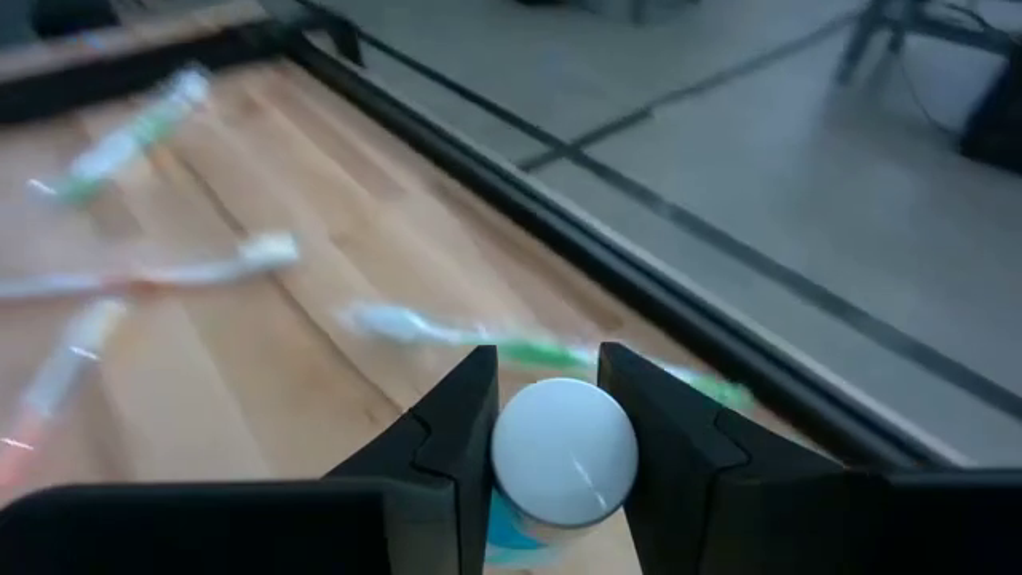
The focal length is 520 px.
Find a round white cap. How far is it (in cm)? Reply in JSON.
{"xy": [566, 446], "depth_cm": 7.8}
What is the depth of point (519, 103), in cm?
224.0
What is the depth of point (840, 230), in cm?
165.0
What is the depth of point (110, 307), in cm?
27.7
